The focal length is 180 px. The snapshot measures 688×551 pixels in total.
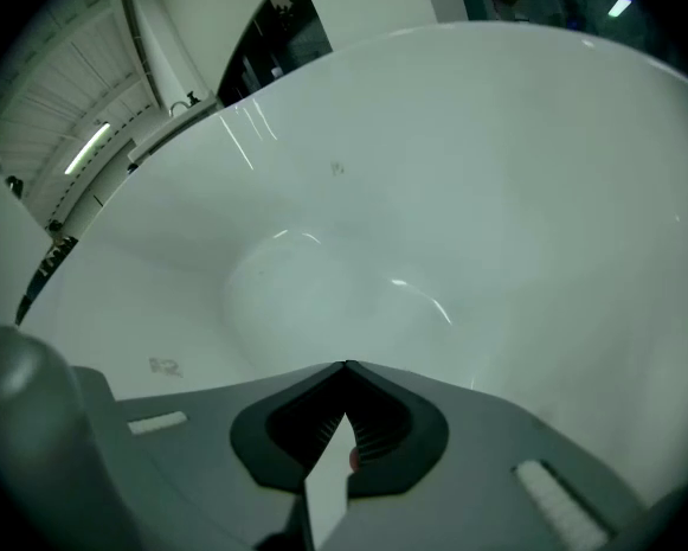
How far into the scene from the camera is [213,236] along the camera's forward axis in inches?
23.16

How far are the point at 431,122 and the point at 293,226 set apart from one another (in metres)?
0.527

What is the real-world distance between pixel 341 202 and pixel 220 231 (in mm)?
493

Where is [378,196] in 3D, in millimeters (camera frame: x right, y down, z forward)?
(66, -155, 328)

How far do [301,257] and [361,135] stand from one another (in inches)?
15.64

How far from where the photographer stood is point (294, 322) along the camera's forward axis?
19.33 inches

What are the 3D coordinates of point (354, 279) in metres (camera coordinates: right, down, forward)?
(0.029, 0.010, 0.482)

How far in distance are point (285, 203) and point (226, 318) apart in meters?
0.425

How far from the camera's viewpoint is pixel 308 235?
0.585 metres

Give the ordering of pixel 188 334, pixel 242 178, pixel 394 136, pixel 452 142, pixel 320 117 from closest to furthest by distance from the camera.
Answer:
pixel 452 142 < pixel 394 136 < pixel 320 117 < pixel 188 334 < pixel 242 178

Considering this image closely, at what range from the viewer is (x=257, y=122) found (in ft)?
1.307

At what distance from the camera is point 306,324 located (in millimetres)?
484

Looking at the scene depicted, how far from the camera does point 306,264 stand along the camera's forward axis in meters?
0.558

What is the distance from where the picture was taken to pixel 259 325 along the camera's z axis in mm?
506

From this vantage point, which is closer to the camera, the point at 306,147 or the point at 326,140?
the point at 326,140

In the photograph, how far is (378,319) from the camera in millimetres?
437

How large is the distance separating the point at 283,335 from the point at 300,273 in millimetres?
194

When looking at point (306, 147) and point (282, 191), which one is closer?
point (306, 147)

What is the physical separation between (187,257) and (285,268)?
38.3cm

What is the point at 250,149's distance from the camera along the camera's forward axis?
0.469 m

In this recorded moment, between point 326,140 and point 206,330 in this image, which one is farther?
point 206,330

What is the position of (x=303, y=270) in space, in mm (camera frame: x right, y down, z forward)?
(-126, -15, 552)

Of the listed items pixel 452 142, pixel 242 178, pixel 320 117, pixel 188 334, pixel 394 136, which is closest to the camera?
pixel 452 142
